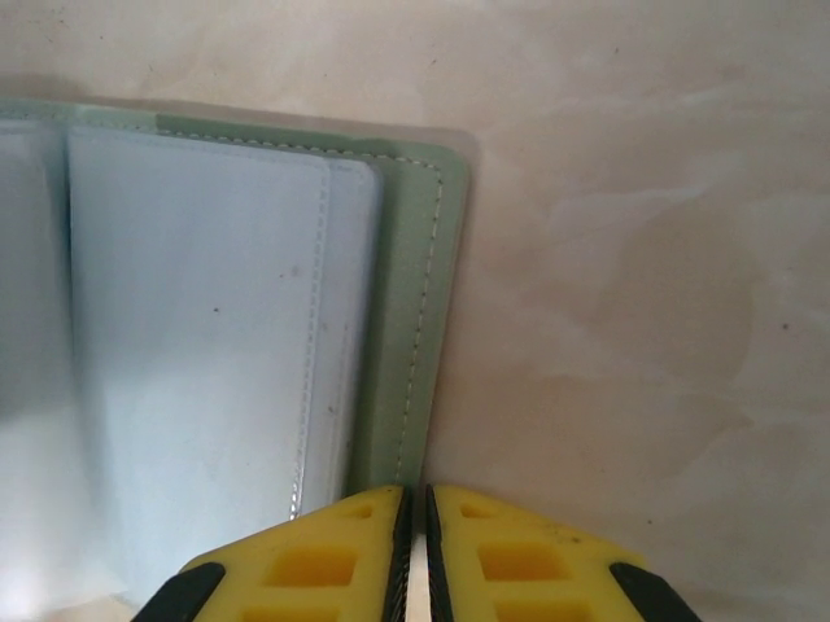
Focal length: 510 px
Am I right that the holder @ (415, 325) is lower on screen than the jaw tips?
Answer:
No.
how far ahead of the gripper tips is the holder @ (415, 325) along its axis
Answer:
Approx. 0.9 centimetres.
